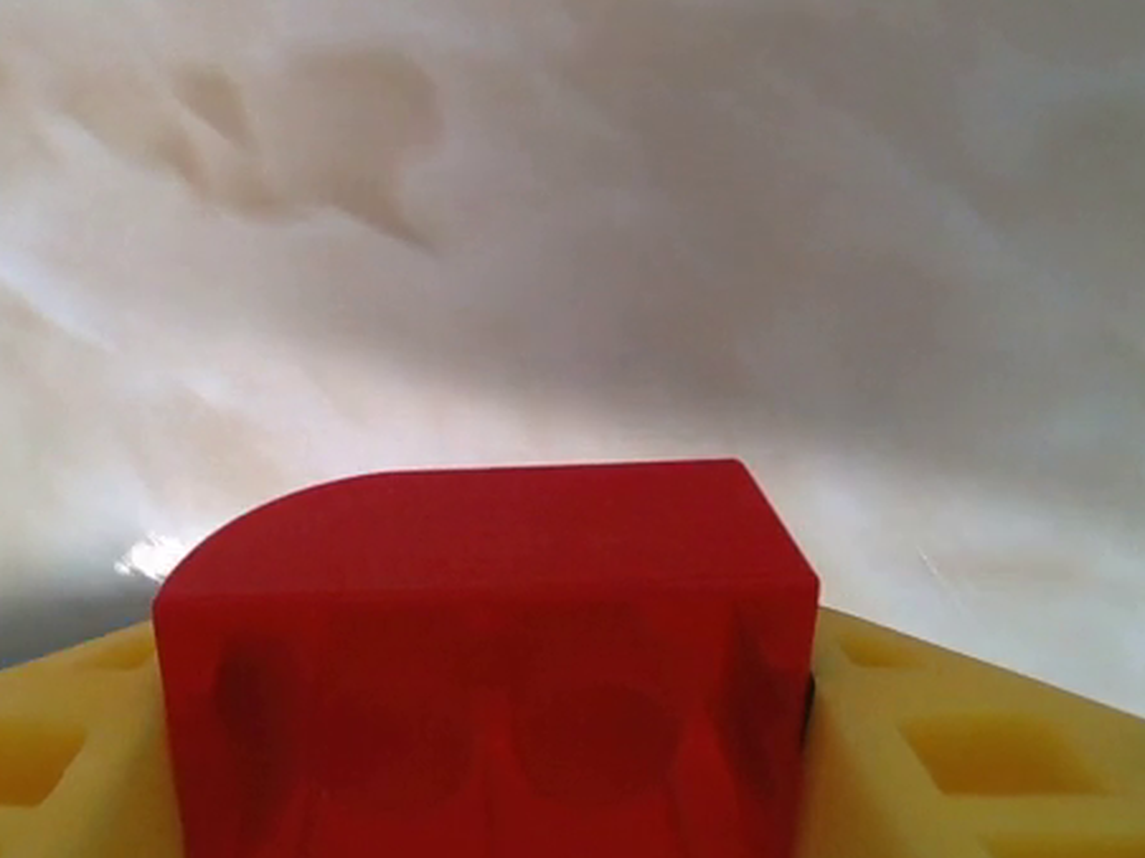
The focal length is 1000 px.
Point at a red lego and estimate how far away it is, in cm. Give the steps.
Position in the image: (465, 676)
Edge pixels: (163, 670), (808, 670)
Size in pixels = 808 - 163 = 645 px
Real size ~ 4.4 cm
Distance = focal length * real size / size in pixels = 1000 * 4.4 / 645 = 6.8 cm
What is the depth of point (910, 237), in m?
0.133
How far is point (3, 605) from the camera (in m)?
0.162
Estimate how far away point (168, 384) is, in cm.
15.3
